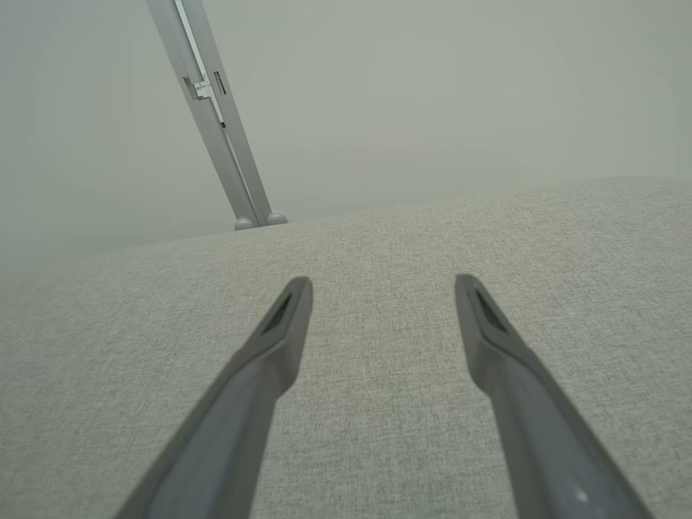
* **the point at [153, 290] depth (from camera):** 313 millimeters
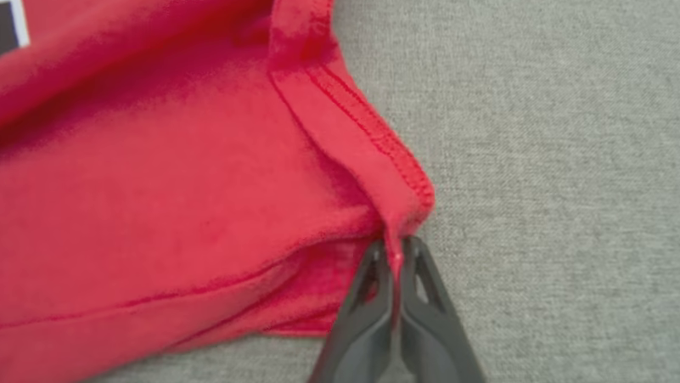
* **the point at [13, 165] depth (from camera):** 121 millimeters
